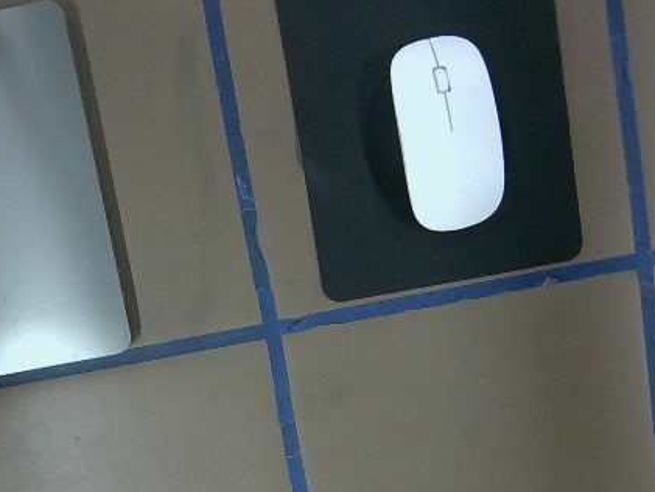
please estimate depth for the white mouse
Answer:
Roughly 16.4 in.
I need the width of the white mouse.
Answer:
2.2 in, roughly.
